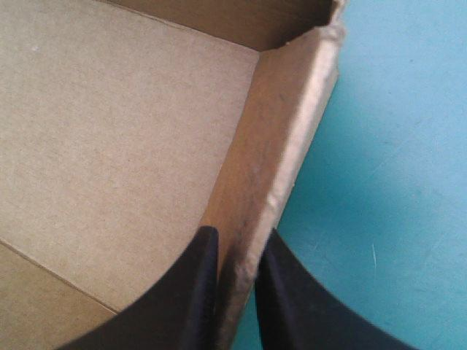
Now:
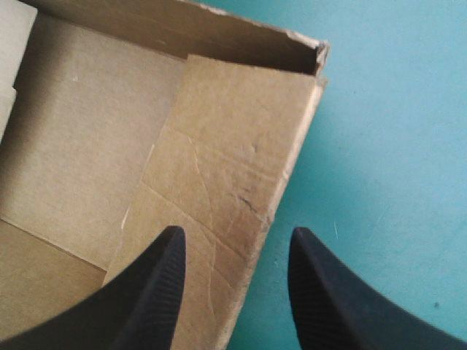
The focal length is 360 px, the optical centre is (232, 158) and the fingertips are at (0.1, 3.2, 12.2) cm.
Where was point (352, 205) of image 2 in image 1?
[399, 224]
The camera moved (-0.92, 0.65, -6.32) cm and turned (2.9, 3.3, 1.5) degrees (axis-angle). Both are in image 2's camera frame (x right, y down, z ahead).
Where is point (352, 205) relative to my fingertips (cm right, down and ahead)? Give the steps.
In image 1: (399, 224)
Lens distortion: small
With the camera's turn undone = (399, 224) rotated by (-2.9, -3.3, -1.5) degrees = (378, 237)
Disparity in y = 237 - 205 = 32 px
Pixels from centre = 237 - 158 = 79 px
Depth = (focal length * move down - pixels from centre * move ahead) / disparity = (360 * 0.65 - 79 * (-6.32)) / 32 = (234 - (-499.28)) / 32 = 733.28 / 32 = 22.9 cm
Right of the camera = (x - centre x) * depth / focal length = (352 - 232) * 22.9 / 360 = 7.6 cm
Down from the camera = (y - centre y) * depth / focal length = (205 - 158) * 22.9 / 360 = 3.0 cm
From the fingertips = (right, down, depth) - fingertips = (7.6, 3.0, 22.9) - (0.1, 3.2, 12.2) = (7.5, -0.2, 10.7) cm
Between the fingers? no
